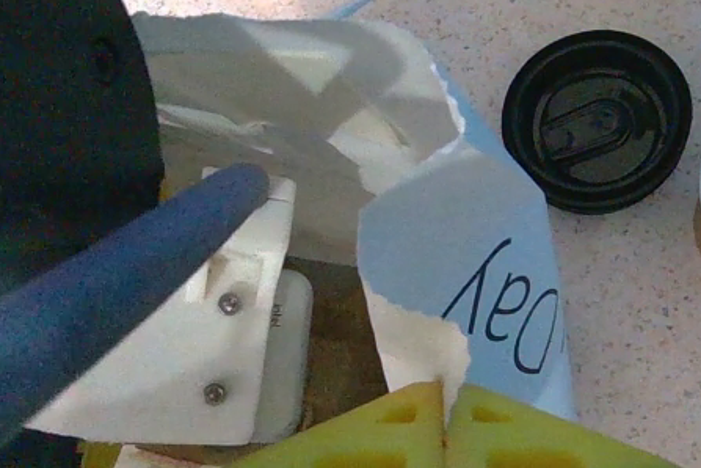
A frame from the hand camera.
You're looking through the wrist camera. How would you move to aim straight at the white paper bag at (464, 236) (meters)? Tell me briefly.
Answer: Approximately 0.004 metres right and 0.019 metres up.
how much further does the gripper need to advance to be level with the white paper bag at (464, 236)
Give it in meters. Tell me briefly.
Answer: The white paper bag at (464, 236): 0.021 metres.
